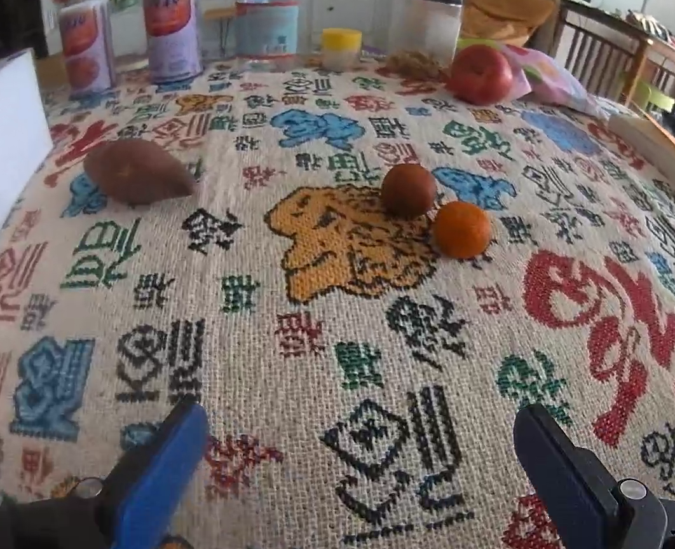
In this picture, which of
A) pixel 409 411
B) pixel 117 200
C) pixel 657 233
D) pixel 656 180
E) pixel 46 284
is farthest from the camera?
pixel 656 180

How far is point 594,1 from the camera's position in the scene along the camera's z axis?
4.914ft

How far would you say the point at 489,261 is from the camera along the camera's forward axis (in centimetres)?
20.1

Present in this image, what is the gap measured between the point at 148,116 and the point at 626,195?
0.442 metres

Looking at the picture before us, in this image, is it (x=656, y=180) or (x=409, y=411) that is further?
(x=656, y=180)

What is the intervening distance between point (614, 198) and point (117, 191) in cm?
37.4

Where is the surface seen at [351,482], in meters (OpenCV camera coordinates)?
(0.004, 0.069, 0.118)

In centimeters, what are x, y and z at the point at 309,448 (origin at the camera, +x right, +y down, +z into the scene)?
(-1.0, 6.0, 12.7)

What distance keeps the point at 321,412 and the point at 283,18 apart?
396 mm

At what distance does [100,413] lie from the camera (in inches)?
5.02

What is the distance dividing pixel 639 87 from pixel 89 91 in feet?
6.934

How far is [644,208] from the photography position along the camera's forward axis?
0.887 ft

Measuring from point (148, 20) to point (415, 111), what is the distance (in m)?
0.302

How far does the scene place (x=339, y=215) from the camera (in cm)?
21.7

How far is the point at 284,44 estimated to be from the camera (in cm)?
37.8

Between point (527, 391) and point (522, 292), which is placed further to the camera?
point (522, 292)

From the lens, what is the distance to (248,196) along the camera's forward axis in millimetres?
226

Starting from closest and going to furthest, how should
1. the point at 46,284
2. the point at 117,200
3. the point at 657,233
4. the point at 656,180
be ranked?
the point at 46,284
the point at 117,200
the point at 657,233
the point at 656,180

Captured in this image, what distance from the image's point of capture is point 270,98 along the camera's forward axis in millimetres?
337

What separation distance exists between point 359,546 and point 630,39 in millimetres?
2232

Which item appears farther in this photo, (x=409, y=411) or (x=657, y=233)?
(x=657, y=233)

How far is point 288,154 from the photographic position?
263 millimetres

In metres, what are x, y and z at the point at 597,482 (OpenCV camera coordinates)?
(0.058, 0.046, 0.064)
